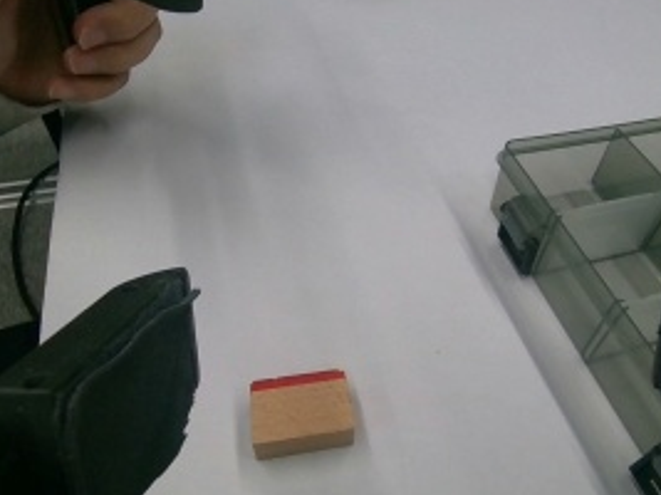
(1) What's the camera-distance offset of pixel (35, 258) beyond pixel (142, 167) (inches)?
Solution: 31.5
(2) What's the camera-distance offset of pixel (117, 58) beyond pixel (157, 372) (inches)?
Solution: 7.0
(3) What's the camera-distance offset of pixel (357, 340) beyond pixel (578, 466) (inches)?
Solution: 1.4
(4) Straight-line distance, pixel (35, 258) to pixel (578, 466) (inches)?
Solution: 44.3
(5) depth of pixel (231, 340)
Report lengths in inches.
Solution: 8.9
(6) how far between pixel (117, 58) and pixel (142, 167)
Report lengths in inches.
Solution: 2.4
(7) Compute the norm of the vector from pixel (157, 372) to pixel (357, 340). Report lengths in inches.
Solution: 6.0
